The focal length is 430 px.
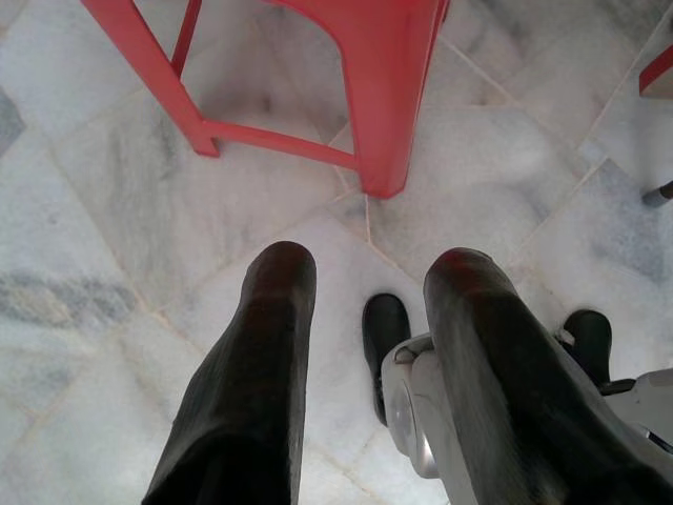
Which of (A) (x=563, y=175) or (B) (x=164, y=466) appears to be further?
(A) (x=563, y=175)

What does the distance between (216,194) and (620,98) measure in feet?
2.099

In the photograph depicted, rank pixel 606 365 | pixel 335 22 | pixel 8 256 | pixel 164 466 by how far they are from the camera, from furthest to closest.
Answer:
pixel 8 256 > pixel 606 365 > pixel 335 22 > pixel 164 466

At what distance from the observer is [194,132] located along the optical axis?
0.542 m

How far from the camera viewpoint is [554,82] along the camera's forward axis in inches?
25.85

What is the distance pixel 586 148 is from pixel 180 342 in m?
0.689

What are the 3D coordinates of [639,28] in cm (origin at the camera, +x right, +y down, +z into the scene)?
(46.3, -34.8, 65.7)

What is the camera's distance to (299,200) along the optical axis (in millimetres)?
658

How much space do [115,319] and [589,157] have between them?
77.2 centimetres

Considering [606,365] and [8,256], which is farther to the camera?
[8,256]

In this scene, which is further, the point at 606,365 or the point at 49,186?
the point at 49,186

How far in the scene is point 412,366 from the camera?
0.338m

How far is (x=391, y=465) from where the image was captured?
640mm

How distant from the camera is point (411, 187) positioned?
656mm

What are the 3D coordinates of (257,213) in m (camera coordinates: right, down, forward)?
(-0.127, -0.063, 0.660)

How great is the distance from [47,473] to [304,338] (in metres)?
0.807

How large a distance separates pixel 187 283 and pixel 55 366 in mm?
248

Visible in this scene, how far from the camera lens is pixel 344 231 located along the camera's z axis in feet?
2.152

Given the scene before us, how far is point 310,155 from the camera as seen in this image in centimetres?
54.0

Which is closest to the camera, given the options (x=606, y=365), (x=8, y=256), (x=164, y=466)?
(x=164, y=466)

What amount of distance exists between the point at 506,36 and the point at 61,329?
83.3 centimetres

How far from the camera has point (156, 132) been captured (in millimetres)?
671

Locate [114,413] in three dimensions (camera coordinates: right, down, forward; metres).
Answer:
(-0.350, 0.248, 0.663)
